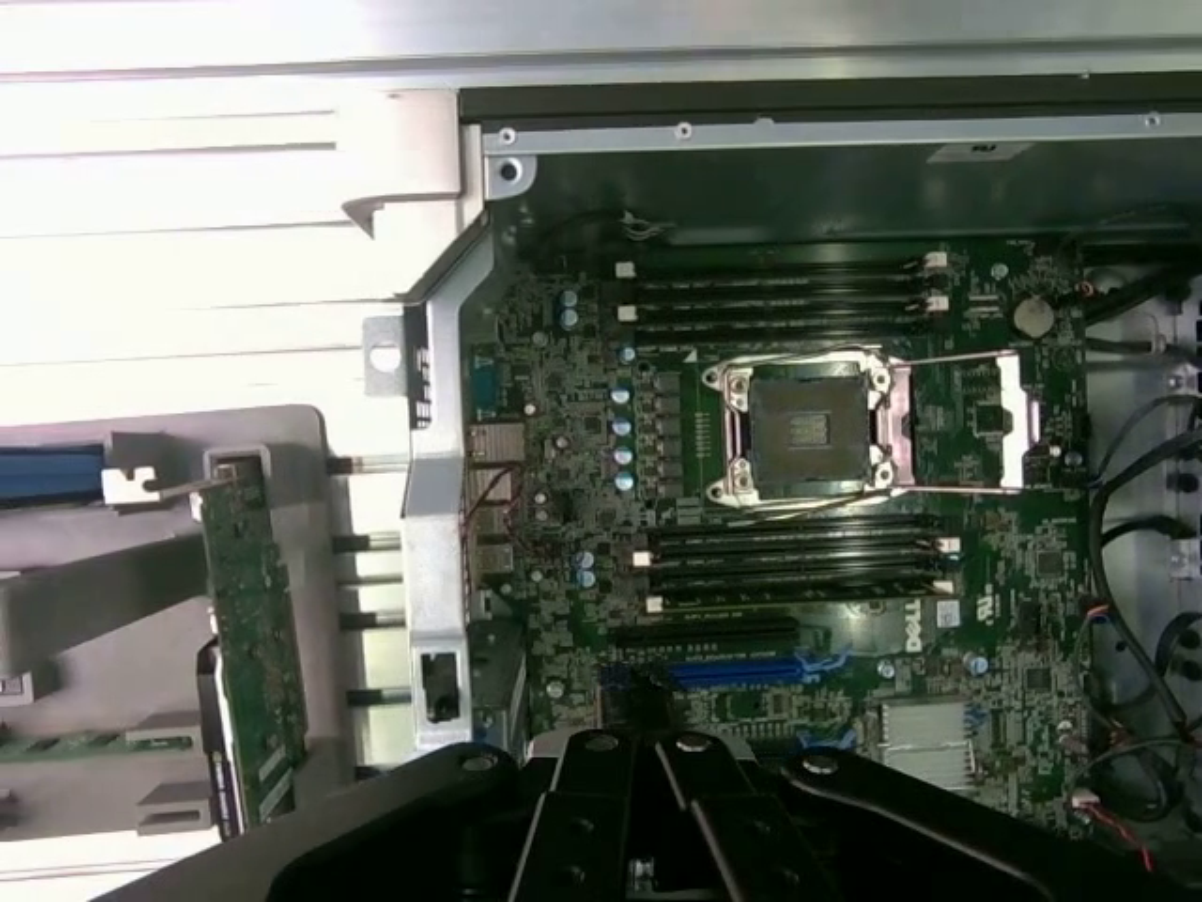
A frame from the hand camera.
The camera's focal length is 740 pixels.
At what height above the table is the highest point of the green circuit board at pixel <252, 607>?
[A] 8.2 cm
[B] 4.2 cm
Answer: A
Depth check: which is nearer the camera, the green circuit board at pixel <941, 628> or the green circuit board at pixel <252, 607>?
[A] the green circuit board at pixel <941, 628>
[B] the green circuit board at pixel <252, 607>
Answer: B
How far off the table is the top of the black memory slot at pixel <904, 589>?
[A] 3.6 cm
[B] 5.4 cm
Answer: A
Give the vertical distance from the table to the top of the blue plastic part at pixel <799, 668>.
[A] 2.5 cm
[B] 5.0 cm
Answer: A
